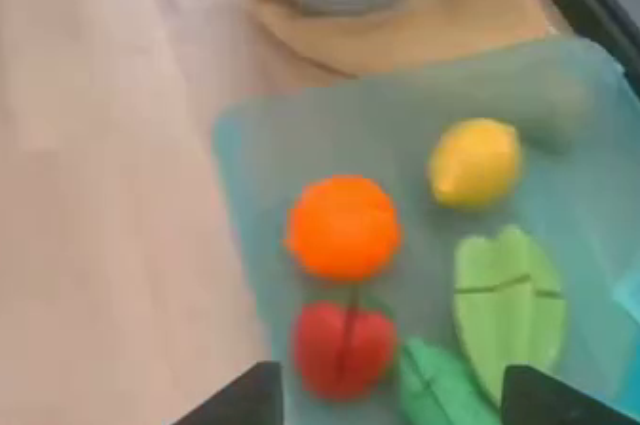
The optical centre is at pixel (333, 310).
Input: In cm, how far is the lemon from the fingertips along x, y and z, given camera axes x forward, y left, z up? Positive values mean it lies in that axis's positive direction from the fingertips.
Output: (18.1, -5.7, 8.4)
